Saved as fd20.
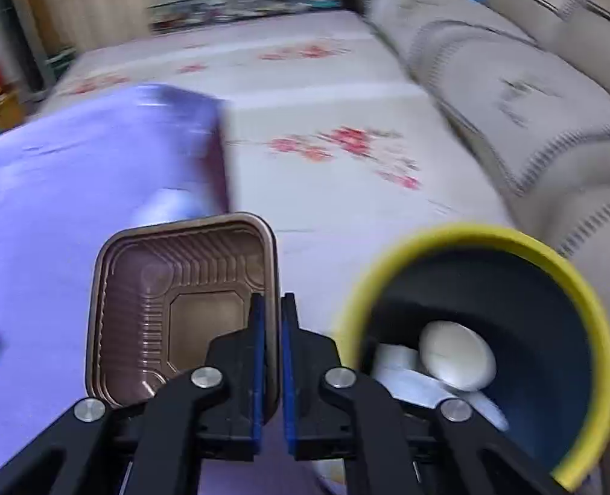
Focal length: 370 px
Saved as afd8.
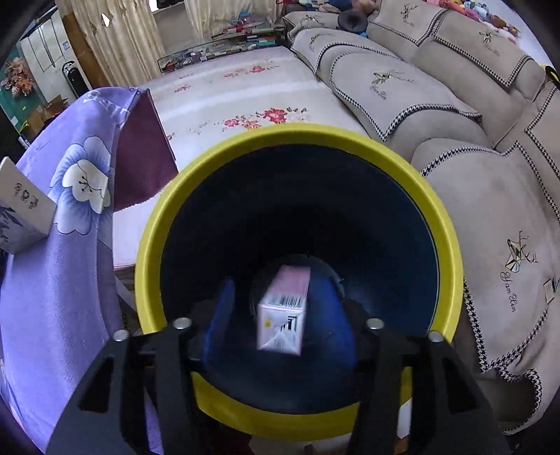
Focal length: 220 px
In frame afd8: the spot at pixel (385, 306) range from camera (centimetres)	17.8
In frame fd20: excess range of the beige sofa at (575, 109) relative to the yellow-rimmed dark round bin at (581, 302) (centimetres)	48.2
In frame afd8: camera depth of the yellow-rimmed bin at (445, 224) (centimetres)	12.4
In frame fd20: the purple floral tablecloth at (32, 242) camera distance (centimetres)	23.6
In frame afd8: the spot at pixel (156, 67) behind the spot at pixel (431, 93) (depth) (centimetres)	101.7
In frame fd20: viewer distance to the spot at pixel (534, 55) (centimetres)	94.2
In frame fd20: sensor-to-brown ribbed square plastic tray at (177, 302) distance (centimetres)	13.3
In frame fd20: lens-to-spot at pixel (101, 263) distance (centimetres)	12.4
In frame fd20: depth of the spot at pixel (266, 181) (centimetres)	102.5
